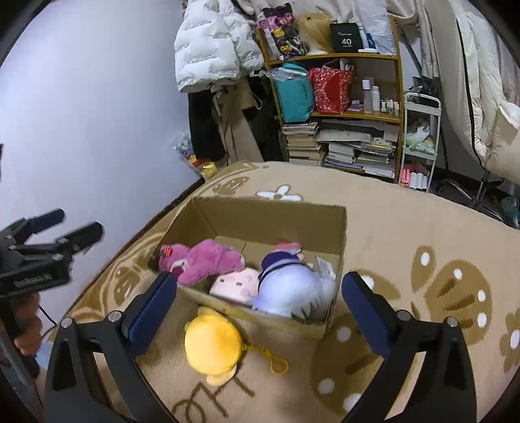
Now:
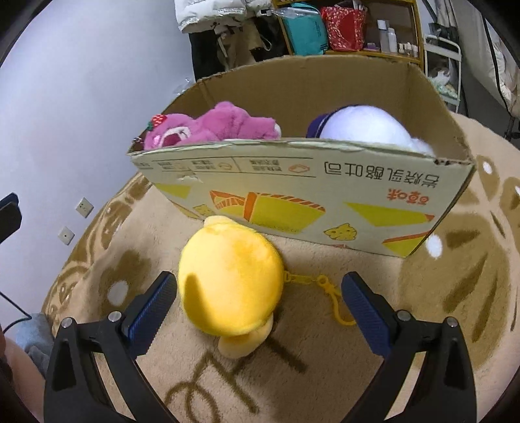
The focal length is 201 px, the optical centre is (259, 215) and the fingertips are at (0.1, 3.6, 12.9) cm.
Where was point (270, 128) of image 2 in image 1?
[237, 261]
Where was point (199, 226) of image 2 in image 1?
[195, 311]
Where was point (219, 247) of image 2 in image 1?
[207, 330]
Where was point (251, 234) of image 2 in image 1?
[225, 323]
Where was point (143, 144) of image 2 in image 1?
[158, 265]
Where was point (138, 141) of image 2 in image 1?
[154, 259]
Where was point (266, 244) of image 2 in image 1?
[234, 329]
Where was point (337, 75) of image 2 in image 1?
[289, 214]
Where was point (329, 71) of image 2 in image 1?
[283, 211]
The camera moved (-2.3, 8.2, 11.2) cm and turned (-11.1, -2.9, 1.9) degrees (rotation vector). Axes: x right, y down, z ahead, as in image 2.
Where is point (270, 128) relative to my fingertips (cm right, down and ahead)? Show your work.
Same point in image 1: (237, 261)
Lens distortion: too large to triangulate
Depth ≈ 15.5 cm
Right of the camera ≈ 0.9 cm
Down from the camera ≈ -7.3 cm
Offset = (right, down, depth) − fingertips = (0.9, -7.3, 15.5) − (0.1, 3.6, 12.9) = (0.8, -10.9, 2.6) cm
Between the fingers? no
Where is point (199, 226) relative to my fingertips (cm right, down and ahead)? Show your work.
Same point in image 1: (195, 311)
Lens distortion: too large to triangulate
Depth ≈ 21.9 cm
Right of the camera ≈ -6.8 cm
Down from the camera ≈ 1.2 cm
Offset = (right, down, depth) − fingertips = (-6.8, 1.2, 21.9) − (0.1, 3.6, 12.9) = (-6.9, -2.4, 9.0) cm
Between the fingers? no
